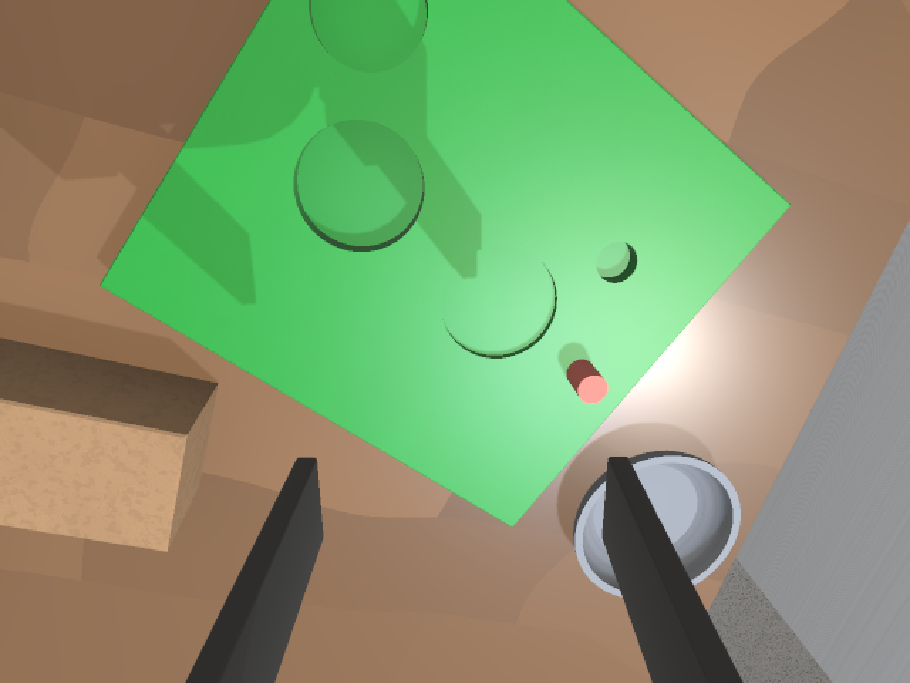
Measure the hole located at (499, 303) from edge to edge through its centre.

4.0 cm

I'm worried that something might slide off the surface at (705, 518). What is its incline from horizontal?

41 degrees

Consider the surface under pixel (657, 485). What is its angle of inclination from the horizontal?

0 degrees

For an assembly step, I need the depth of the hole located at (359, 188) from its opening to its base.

0.9 cm

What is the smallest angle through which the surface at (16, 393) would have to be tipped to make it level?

90 degrees

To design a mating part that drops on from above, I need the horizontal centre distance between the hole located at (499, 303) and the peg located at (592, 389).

4.1 cm

